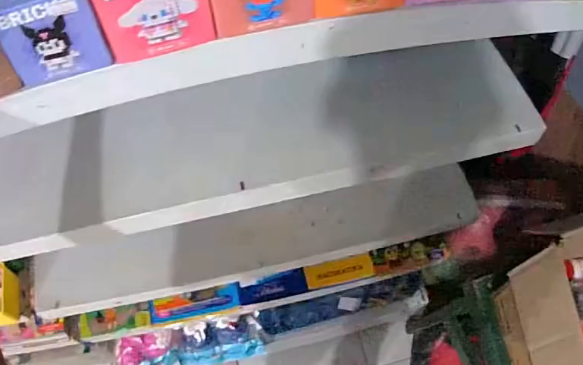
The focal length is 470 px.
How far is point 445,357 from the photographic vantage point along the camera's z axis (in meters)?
1.31

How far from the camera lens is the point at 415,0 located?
1.208 feet

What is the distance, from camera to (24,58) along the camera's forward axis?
307 mm

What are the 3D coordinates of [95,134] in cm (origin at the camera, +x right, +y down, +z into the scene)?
(-27.5, -6.9, 61.5)

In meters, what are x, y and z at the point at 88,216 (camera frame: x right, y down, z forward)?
(-0.260, 0.042, 0.560)

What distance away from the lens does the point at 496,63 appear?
66.0 cm

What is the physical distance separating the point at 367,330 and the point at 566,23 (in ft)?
3.76

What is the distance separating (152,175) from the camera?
58.3cm

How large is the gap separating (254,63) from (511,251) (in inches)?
35.43

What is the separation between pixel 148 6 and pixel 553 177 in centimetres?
103.0

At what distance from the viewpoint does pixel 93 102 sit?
14.19 inches

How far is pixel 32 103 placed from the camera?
1.131 feet

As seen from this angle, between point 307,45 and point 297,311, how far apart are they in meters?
0.98

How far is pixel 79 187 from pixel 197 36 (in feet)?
1.11

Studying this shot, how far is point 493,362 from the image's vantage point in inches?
39.39

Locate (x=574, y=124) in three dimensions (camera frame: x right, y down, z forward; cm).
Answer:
(69.1, -14.7, 98.5)

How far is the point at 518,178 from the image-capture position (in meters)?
1.01
